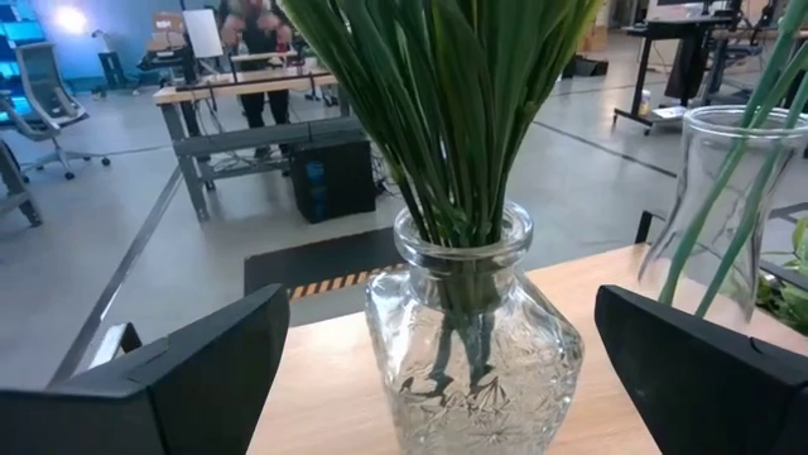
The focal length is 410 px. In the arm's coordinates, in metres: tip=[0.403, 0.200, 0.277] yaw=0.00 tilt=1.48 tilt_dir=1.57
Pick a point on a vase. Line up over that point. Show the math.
Vase: pixel (477, 348)
Going straight down, the gripper lands at: (436, 394)
Gap right in the picture: about 0.013 m
Gap up in the picture: about 0.010 m
Picture right, in the arm's axes = (cos(yaw), sin(yaw)) = (cos(0.00), sin(0.00)) = (1.000, 0.000)
Picture up, in the arm's axes = (-sin(yaw), cos(yaw)) = (0.000, 1.000)
Move = gap right * picture right + gap up * picture up = 0.013 * (1.000, 0.000) + 0.010 * (0.000, 1.000) = (0.013, 0.010) m
Target = tip + move = (0.403, 0.200) + (0.013, 0.010) = (0.416, 0.210) m
Distance to move = sqrt(0.013^2 + 0.010^2) = 0.016 m
Already lined up (within 0.02 m)? 0.016 < 0.02, so yes
